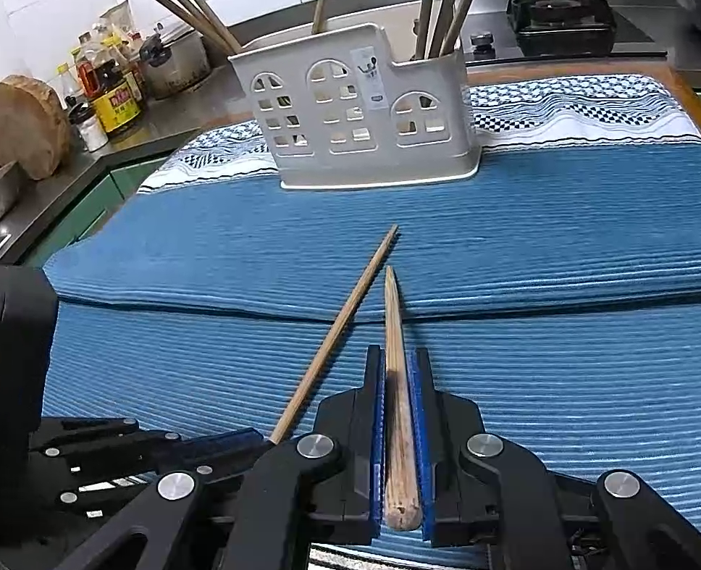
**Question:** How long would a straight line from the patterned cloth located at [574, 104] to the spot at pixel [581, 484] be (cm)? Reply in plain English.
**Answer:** In the real scene, the patterned cloth located at [574, 104] and the spot at pixel [581, 484] are separated by 43.1cm, point to point.

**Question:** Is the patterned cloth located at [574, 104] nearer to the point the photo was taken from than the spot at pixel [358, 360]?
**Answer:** No

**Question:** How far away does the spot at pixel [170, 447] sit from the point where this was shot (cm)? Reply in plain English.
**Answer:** From the lens, the spot at pixel [170, 447] is about 19.3cm away.

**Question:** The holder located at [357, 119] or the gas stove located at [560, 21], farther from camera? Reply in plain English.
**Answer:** Comparing the holder located at [357, 119] with the gas stove located at [560, 21], the object at greater depth is the gas stove.

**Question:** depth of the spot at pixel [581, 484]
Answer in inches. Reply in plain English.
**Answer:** Looking through the camera, the spot at pixel [581, 484] is about 2.8in away.

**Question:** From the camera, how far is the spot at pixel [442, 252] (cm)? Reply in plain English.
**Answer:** Looking through the camera, the spot at pixel [442, 252] is about 29.5cm away.

